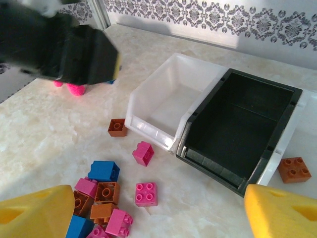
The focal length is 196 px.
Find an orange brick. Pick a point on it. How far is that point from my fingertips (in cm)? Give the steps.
Where the fingertips would meet: pixel (160, 194), depth: about 9.3 cm
Orange brick: pixel (293, 169), depth: about 27.7 cm
Ahead = object depth - fingertip depth = 27.7 - 9.3 = 18.4 cm
Right of the fingertips: about 19.4 cm
Down from the fingertips: about 3.5 cm
Distance = sqrt(ahead^2 + right^2 + down^2) = sqrt(18.4^2 + 19.4^2 + 3.5^2) = 27.0 cm
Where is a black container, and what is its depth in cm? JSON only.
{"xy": [237, 119], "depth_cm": 37.4}
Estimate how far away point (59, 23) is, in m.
0.181
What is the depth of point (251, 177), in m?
0.254
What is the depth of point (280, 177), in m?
0.297
